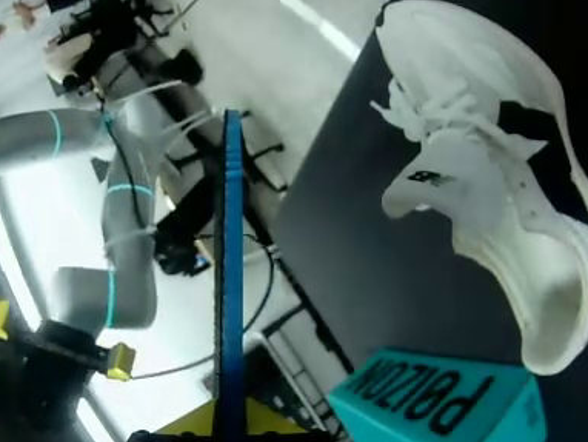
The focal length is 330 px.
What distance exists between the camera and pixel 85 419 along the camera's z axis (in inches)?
77.56

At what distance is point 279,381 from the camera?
2.532 metres

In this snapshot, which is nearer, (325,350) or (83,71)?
(83,71)

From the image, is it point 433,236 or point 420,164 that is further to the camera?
point 433,236

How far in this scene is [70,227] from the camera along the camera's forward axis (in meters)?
2.845

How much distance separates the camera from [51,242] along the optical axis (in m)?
2.749

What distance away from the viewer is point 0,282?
6.937 ft

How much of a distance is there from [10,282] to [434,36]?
338.8 centimetres

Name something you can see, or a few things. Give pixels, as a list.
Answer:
- insole (233, 256)

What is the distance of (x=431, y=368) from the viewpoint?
1.467 feet

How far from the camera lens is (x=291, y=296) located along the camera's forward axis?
3.239 meters

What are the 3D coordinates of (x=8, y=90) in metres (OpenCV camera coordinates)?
(-3.733, -2.111, 2.959)

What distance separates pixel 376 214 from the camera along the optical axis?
46.0 centimetres

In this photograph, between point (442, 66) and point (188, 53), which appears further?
point (188, 53)

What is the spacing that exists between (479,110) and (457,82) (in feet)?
0.081

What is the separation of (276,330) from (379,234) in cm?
270.8

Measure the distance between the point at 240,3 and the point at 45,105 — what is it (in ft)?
10.671

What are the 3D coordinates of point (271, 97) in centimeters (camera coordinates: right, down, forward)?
(-11.2, -77.7, 194.4)
